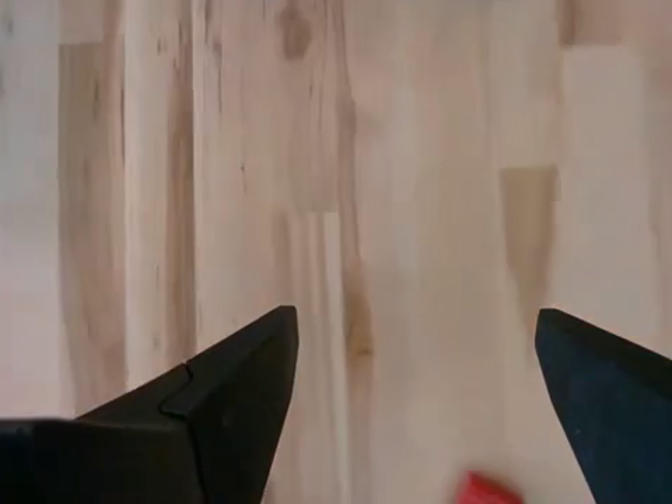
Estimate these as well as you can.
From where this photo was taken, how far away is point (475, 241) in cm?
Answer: 25.5 cm
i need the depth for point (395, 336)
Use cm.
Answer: 25.8 cm
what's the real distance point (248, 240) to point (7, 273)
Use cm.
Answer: 15.3 cm
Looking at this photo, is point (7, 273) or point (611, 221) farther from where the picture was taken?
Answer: point (7, 273)
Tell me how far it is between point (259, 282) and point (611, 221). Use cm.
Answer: 20.6 cm
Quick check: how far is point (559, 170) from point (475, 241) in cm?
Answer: 6.4 cm
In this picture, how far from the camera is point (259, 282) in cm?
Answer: 27.2 cm
